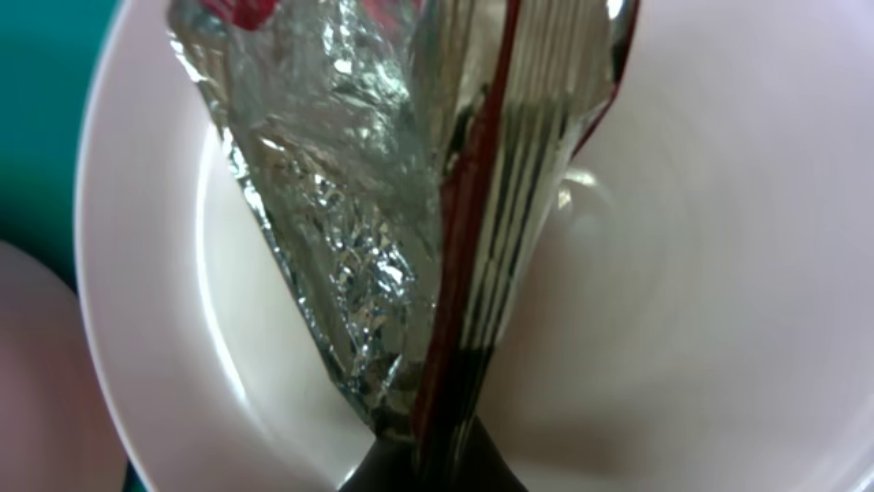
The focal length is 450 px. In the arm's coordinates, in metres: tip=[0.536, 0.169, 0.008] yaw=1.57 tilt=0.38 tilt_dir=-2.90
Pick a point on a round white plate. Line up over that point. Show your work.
Round white plate: pixel (680, 383)
Where the gripper would land: (434, 396)
Offset right in the image: about 0.054 m
Offset up in the image: about 0.005 m
Image right, in the arm's axes = (cos(yaw), sin(yaw)) = (cos(1.57), sin(1.57)) = (0.001, 1.000)
Image up, in the arm's axes = (-sin(yaw), cos(yaw)) = (-1.000, 0.001)
Move = offset right * image right + offset up * image up = 0.054 * (0.001, 1.000) + 0.005 * (-1.000, 0.001) = (-0.005, 0.054) m
New position = tip + move = (0.536, 0.169) + (-0.005, 0.054) = (0.531, 0.223) m
Length of the move = sqrt((-0.005)^2 + 0.054^2) = 0.054 m
Already lined up (within 0.02 m)? 0.054 >= 0.02, so no
